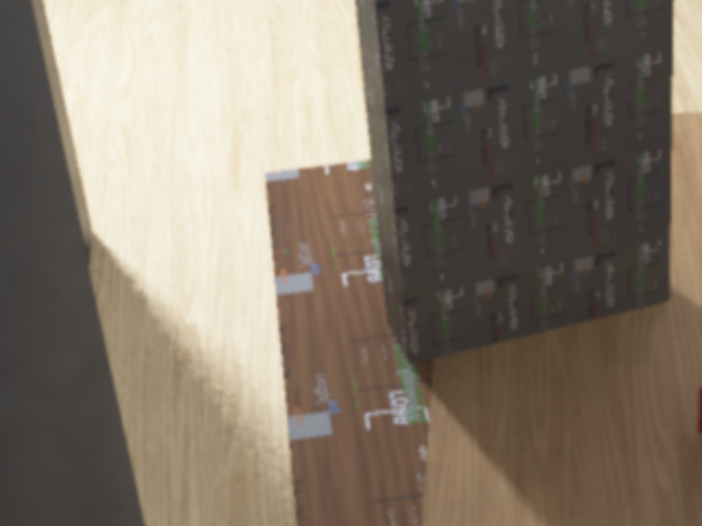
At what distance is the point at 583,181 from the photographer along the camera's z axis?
3.443 ft

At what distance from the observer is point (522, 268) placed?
3.517 feet

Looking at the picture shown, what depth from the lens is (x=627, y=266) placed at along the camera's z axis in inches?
43.09

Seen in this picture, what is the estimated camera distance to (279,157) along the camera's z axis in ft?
8.85

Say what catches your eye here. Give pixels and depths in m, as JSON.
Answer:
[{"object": "box", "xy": [520, 118], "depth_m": 1.012}]

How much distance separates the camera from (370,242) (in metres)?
1.23

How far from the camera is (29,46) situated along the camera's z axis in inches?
47.72

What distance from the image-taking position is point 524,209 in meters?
1.05
